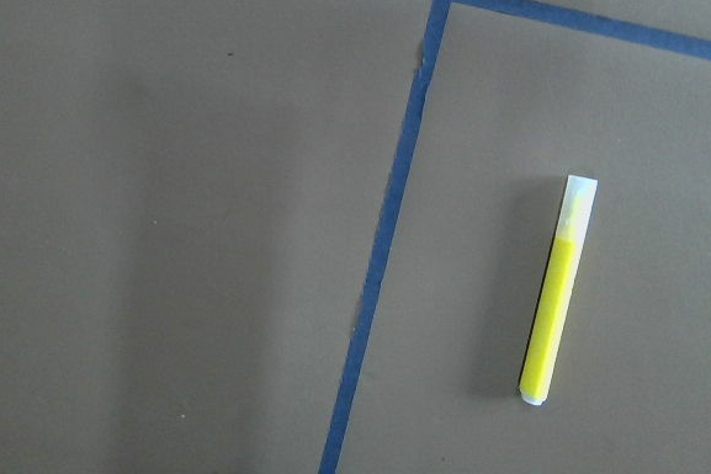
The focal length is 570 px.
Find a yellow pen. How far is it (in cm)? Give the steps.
Position in the image: (582, 190)
Endpoints: (530, 402), (583, 177)
Size in pixels = √((583 − 530)² + (402 − 177)²) = 231 px
Real size ≈ 13.4 cm
Distance from the camera = focal length × real size / size in pixels = 570 × 13.4 / 231 = 33.1 cm
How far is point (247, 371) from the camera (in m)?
0.342
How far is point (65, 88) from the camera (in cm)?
33.1
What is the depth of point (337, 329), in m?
0.338
